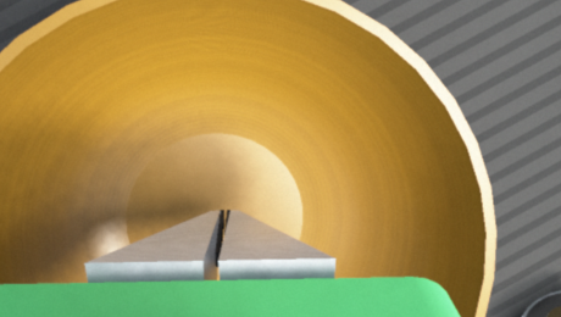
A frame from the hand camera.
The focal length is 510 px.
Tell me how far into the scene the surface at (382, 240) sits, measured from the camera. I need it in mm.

185 mm

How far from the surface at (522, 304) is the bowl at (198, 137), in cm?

15.4 cm

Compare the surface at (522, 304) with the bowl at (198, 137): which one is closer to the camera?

the bowl at (198, 137)

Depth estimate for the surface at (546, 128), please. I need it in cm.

20.7 cm

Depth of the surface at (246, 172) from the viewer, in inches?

7.4 in

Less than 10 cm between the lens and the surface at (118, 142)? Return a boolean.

false

